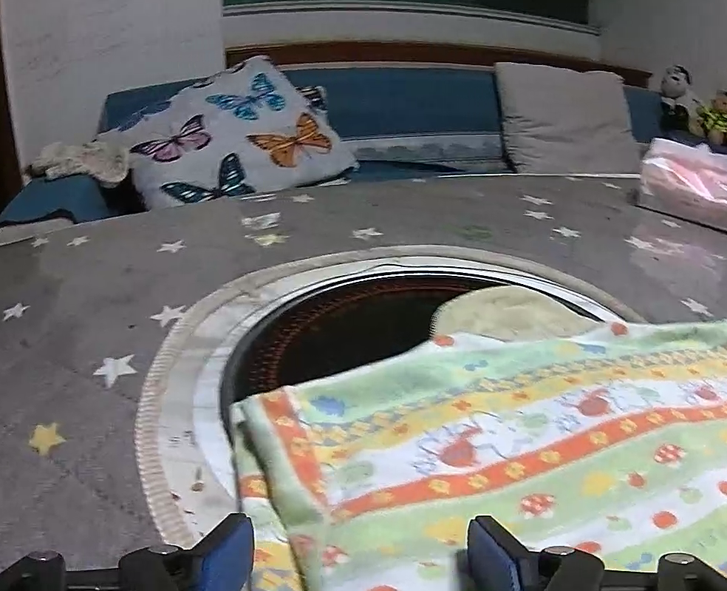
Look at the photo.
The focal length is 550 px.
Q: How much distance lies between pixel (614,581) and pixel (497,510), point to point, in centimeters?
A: 9.3 centimeters.
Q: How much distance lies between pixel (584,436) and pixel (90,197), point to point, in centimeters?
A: 127.2 centimeters.
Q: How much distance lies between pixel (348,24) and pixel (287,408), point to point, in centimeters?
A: 237.7 centimeters.
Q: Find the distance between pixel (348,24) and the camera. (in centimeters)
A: 223.7 centimeters.
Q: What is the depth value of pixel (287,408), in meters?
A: 0.222 meters.
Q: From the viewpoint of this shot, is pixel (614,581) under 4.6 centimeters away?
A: Nope.
